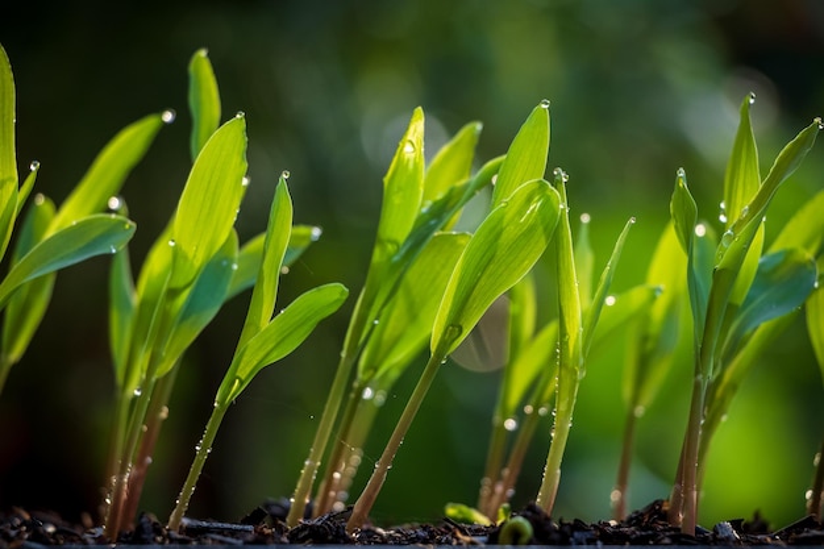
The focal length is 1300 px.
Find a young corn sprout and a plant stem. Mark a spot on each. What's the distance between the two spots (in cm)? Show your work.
Young corn sprout: at (179, 291), depth ~ 27.4 cm
Plant stem: at (394, 444), depth ~ 26.5 cm
Difference across the image ~ 5.5 cm
Depth difference = 27.4 - 26.5 = 0.9 cm
Straight-line distance = sqrt(difference across the image**2 + depth difference**2) = sqrt(5.5**2 + 0.9**2) = 5.6 cm
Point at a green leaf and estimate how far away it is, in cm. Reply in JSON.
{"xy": [495, 260], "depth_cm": 25.6}
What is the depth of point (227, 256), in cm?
28.4
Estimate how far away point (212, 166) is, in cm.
26.4
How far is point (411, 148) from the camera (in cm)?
27.3
